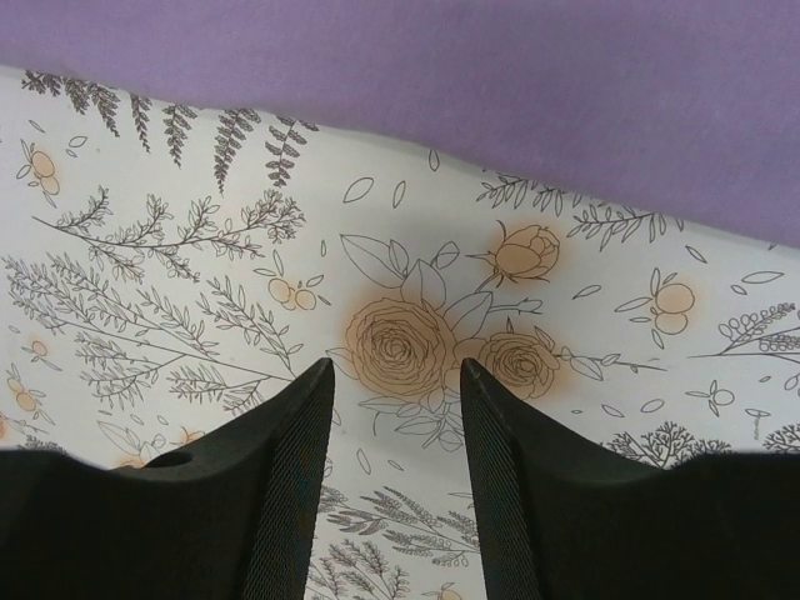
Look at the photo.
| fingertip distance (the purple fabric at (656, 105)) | 9.8 cm |
